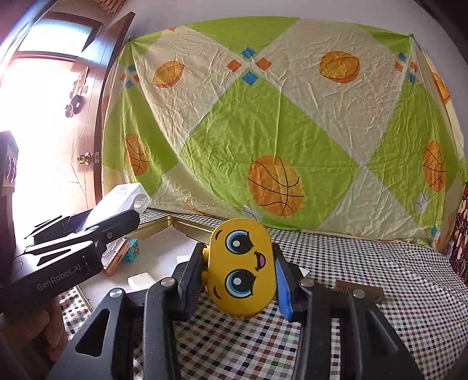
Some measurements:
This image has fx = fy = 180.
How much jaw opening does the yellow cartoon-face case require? About 3.7 cm.
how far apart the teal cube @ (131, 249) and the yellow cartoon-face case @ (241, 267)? About 27.0 cm.
